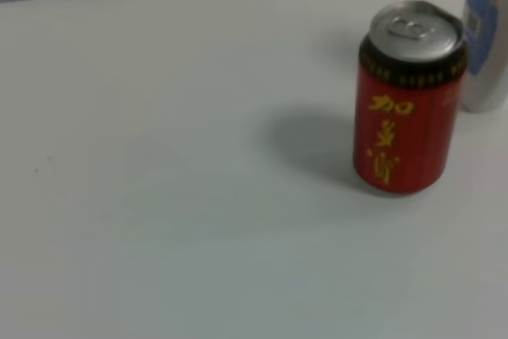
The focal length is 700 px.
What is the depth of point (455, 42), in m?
0.41
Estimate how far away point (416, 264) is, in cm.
44.6
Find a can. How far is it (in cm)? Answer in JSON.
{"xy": [414, 45], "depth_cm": 40.8}
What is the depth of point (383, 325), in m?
0.42
